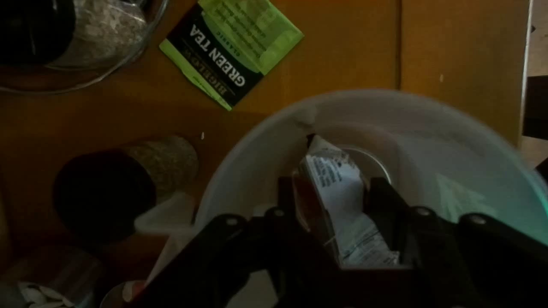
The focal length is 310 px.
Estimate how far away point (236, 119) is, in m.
0.23
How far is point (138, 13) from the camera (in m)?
0.19
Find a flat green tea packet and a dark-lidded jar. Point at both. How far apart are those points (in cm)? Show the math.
Flat green tea packet: at (231, 51), depth ≈ 21.5 cm
Dark-lidded jar: at (105, 194), depth ≈ 14.6 cm
Offset across the image ≈ 10.2 cm
Depth offset = 21.5 − 14.6 = 6.9 cm
Total distance = √(offset across the image² + depth offset²) = √(10.2² + 6.9²) = 12.3 cm
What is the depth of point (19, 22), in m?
0.12
